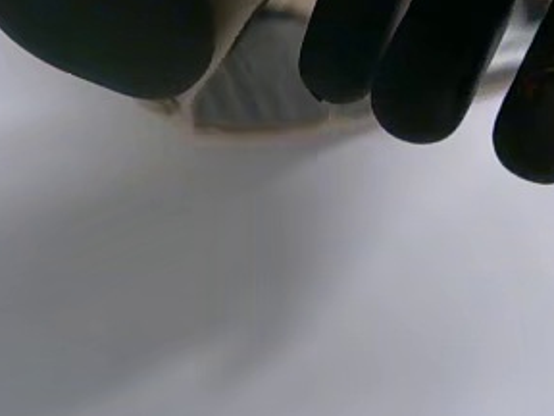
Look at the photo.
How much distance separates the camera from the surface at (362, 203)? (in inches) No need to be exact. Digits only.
10

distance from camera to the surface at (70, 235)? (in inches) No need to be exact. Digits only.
9

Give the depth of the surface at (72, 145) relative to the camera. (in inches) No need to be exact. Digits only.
9

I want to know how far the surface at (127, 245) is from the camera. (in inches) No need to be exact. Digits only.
9

